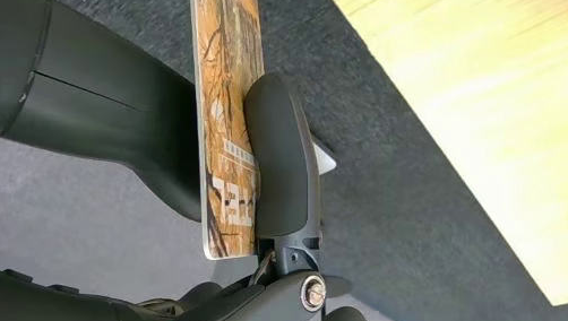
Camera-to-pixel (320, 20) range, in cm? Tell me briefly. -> It's 112.4 centimetres away.
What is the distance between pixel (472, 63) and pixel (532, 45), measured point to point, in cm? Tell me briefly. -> The distance is about 2.7 centimetres.
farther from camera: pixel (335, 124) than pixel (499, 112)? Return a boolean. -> True
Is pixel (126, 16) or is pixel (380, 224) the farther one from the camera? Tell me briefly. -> Pixel (380, 224), I'd say.
